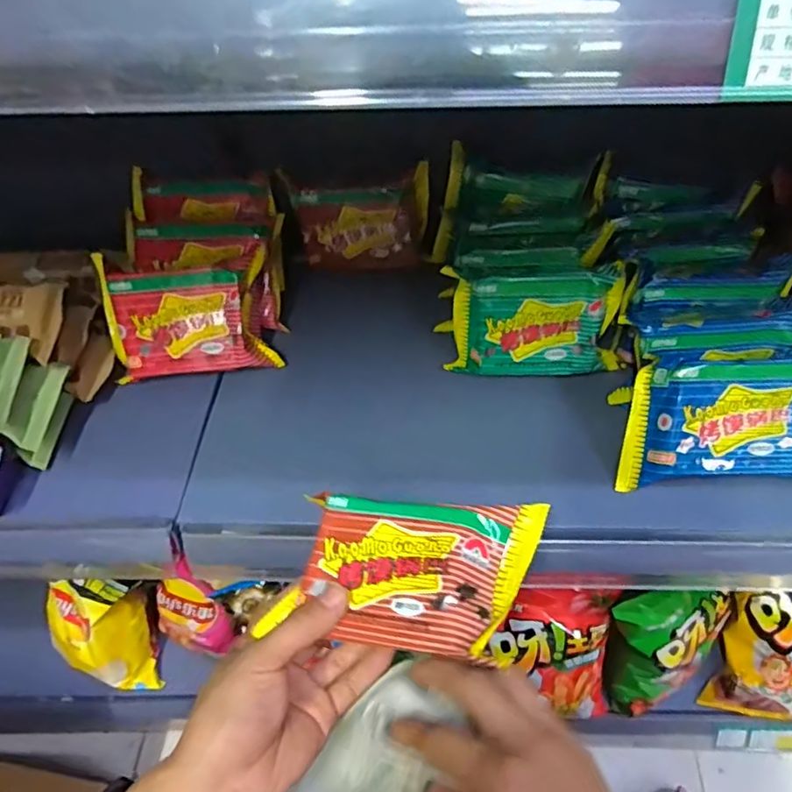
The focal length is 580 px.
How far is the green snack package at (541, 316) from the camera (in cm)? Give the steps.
Endpoints: (438, 325), (609, 325)
Physical span ~ 14.6 cm
Span in pixels = 609 - 438 = 171 px
Distance = focal length * physical span / span in pixels = 580 * 14.6 / 171 = 49.5 cm
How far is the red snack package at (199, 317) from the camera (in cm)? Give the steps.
Endpoints: (91, 255), (283, 367)
Physical span ~ 19.3 cm
Span in pixels = sqrt((283 - 91)**2 + (367 - 255)**2) = 222 px
Distance = focal length * physical span / span in pixels = 580 * 19.3 / 222 = 50.4 cm
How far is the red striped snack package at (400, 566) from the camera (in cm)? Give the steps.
Endpoints: (249, 635), (549, 507)
Physical span ~ 18.6 cm
Span in pixels = sqrt((549 - 249)**2 + (635 - 507)**2) = 326 px
Distance = focal length * physical span / span in pixels = 580 * 18.6 / 326 = 33.1 cm
